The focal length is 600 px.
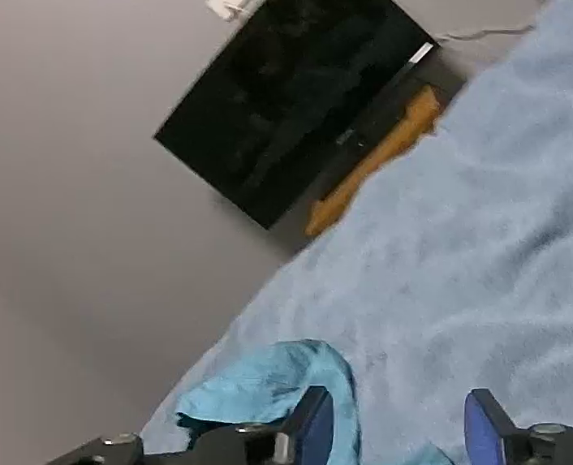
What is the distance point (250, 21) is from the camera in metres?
1.800

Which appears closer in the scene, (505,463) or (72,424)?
(505,463)

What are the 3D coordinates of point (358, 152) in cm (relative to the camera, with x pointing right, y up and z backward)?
(23.0, 26.1, -193.5)

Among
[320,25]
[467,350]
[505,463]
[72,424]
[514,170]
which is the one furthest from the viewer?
[72,424]

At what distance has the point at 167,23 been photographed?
6.488 ft

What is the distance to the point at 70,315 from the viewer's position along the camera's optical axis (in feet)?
7.991

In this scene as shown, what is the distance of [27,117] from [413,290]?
199.2 cm

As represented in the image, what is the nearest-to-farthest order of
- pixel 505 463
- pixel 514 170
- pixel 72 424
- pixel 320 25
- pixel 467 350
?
pixel 505 463
pixel 467 350
pixel 514 170
pixel 320 25
pixel 72 424

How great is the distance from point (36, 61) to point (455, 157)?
1.852m

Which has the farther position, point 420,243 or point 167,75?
point 167,75

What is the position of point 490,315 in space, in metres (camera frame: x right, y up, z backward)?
(0.163, -0.067, -0.461)

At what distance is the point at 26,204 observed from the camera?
228.2 centimetres

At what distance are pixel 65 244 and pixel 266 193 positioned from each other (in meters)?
0.910

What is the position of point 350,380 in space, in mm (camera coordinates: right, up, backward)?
(64, -152, -604)

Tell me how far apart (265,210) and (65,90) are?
0.898m

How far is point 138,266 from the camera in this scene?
2.315 metres

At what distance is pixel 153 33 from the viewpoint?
1.997 meters

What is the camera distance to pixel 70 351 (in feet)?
8.217

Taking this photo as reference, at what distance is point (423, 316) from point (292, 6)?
4.725 feet

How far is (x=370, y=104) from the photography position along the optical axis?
1.878 m

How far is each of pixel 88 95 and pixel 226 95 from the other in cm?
58.7

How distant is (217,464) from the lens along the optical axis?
85 millimetres

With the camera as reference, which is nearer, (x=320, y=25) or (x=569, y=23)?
(x=569, y=23)
